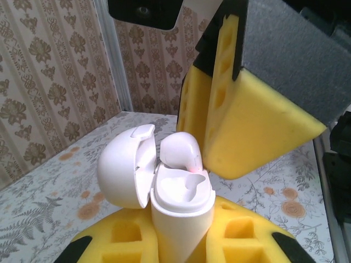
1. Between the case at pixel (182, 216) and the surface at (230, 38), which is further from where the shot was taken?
The surface at (230, 38)
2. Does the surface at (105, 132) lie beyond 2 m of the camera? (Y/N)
N
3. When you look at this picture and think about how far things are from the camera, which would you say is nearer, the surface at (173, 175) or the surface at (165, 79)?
The surface at (173, 175)
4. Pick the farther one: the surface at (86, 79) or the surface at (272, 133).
The surface at (86, 79)
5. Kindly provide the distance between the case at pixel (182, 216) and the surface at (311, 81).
0.059 m
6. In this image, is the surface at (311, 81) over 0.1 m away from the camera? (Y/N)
N
